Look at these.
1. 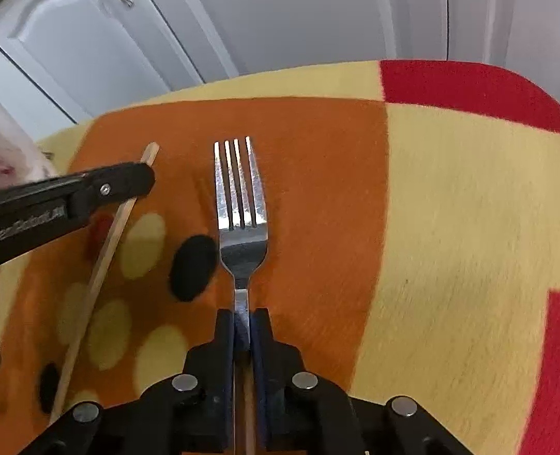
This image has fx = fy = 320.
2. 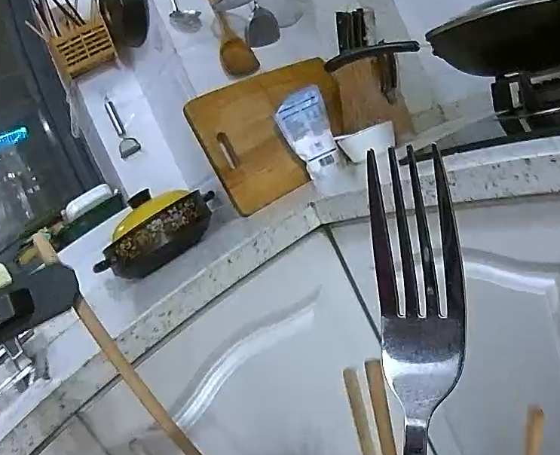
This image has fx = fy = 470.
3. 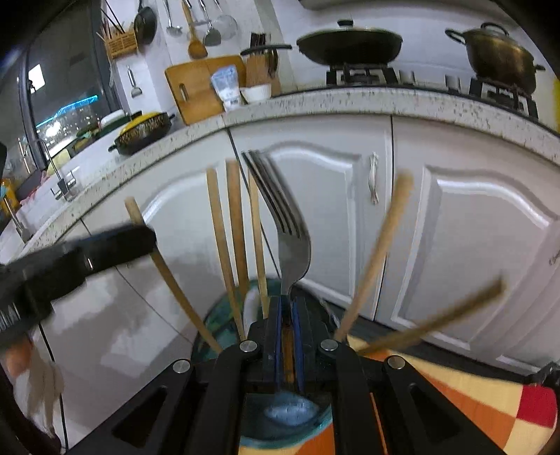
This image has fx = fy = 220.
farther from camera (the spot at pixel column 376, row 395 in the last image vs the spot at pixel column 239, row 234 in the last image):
The spot at pixel column 239, row 234 in the last image.
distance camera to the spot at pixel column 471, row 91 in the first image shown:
6.3 in.
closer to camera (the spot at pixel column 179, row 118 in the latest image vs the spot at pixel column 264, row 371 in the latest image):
The spot at pixel column 264, row 371 in the latest image.
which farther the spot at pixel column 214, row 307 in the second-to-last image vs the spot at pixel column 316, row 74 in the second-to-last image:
The spot at pixel column 316, row 74 in the second-to-last image.
